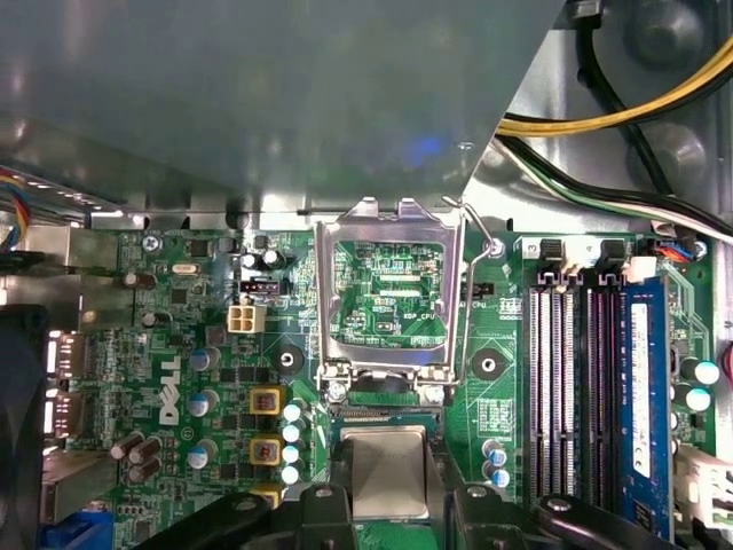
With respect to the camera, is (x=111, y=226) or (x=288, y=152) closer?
(x=288, y=152)

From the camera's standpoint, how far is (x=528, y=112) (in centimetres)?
18.2

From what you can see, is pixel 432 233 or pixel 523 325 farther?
pixel 523 325

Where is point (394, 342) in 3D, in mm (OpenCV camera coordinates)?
(10, 23, 172)

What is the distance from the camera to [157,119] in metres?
0.094

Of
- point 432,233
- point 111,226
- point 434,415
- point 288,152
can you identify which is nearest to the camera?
point 288,152

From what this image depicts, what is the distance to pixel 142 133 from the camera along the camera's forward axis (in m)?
0.102

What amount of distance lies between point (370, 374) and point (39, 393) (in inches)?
4.01

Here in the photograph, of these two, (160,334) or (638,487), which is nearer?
(638,487)

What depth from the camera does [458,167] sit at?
12.2 cm

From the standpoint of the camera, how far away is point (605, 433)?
15.7 cm

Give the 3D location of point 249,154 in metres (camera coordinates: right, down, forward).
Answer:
(-0.030, -0.032, 0.115)

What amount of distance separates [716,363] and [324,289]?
0.151 meters

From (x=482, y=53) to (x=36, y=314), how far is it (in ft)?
0.424

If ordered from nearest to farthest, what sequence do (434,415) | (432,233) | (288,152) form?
(288,152) → (432,233) → (434,415)

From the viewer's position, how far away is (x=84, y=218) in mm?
186

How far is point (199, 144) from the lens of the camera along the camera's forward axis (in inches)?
4.30

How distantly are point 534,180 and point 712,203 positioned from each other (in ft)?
0.244

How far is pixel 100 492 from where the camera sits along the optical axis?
6.53 inches

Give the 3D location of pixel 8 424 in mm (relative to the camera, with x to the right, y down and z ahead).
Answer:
(-98, 40, 123)

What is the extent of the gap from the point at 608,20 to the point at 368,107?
15.6 cm

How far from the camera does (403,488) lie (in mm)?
157

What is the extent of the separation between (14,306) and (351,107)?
103mm
